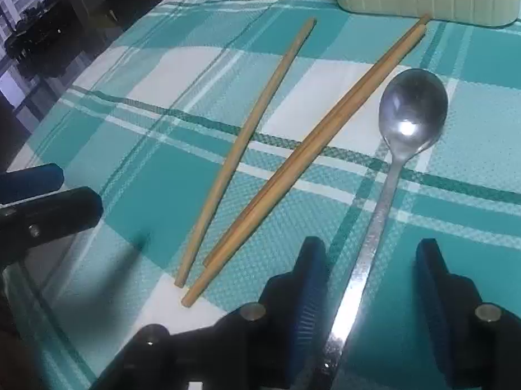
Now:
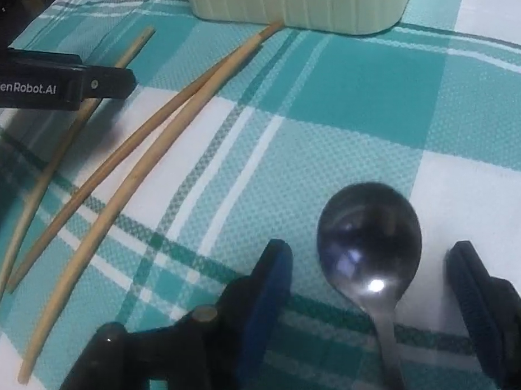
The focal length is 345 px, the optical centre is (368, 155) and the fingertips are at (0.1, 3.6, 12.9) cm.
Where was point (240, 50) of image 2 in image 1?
[413, 33]
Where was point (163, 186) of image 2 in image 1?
[372, 125]
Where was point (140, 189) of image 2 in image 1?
[347, 126]
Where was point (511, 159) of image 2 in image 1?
out of view
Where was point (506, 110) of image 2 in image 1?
out of view
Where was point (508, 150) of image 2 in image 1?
out of view
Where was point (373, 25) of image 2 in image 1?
[503, 19]
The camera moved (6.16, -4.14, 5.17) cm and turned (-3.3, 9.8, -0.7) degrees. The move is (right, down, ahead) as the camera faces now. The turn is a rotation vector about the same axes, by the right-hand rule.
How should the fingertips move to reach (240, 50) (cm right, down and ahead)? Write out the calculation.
In image 1: (413, 33)
Lens distortion: too large to triangulate
Depth by eye ~ 18.1 cm
Right of the camera ~ -7.3 cm
Down from the camera ~ -6.0 cm
From the fingertips = (right, down, depth) - fingertips = (-7.3, -6.0, 18.1) - (0.1, 3.6, 12.9) = (-7.4, -9.6, 5.2) cm
Is that point where the fingertips would close? no
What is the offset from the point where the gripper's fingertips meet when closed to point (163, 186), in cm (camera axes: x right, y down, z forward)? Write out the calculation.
In image 1: (372, 125)
Lens distortion: too large to triangulate
Depth by eye ~ 13.6 cm
Right of the camera ~ -9.3 cm
Down from the camera ~ 1.4 cm
From the fingertips = (right, down, depth) - fingertips = (-9.3, 1.4, 13.6) - (0.1, 3.6, 12.9) = (-9.4, -2.2, 0.7) cm
Is that point where the fingertips would close? no
